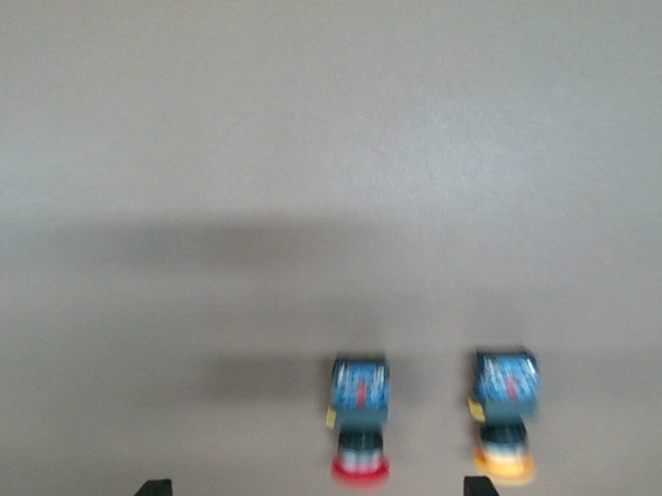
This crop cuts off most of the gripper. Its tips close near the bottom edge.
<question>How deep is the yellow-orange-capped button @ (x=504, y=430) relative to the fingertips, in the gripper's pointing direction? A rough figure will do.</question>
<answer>About 0.14 m along the axis.</answer>
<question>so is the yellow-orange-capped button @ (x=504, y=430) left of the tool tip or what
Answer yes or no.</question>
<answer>No</answer>
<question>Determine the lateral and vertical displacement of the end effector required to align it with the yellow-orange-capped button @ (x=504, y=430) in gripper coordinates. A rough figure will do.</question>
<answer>It's 0.11 m to the right and 0.03 m down.</answer>
